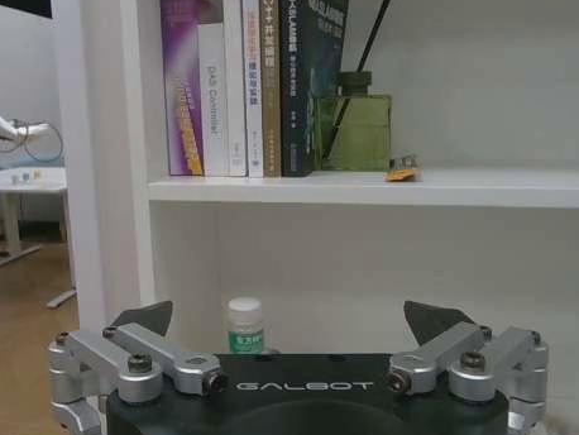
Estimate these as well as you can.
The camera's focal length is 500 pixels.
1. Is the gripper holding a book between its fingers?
No, it isn't holding one.
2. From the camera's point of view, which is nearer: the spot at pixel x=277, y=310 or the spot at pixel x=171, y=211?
The spot at pixel x=171, y=211.
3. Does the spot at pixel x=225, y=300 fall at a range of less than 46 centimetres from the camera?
No.
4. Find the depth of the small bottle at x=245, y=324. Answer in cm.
Roughly 56.3 centimetres.
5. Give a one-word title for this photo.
Bookshelf
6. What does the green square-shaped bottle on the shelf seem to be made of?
Green tinted glass
